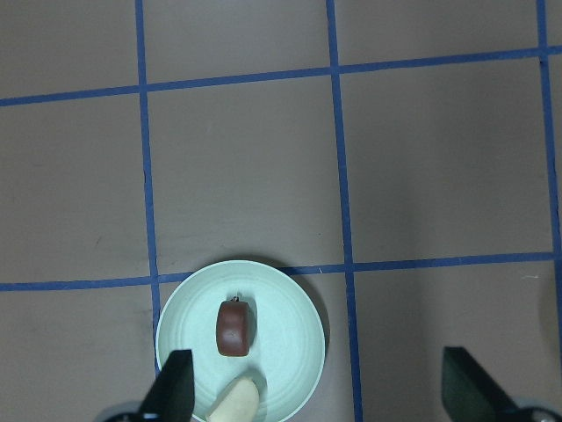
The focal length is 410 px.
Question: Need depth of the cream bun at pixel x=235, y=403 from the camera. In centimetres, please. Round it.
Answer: 46 centimetres

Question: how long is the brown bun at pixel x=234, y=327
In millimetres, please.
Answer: 63 millimetres

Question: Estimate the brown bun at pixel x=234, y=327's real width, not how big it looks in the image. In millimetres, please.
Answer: 36 millimetres

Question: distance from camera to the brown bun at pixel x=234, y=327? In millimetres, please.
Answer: 462 millimetres

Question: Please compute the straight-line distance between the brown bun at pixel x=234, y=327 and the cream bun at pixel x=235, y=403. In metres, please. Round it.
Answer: 0.09 metres

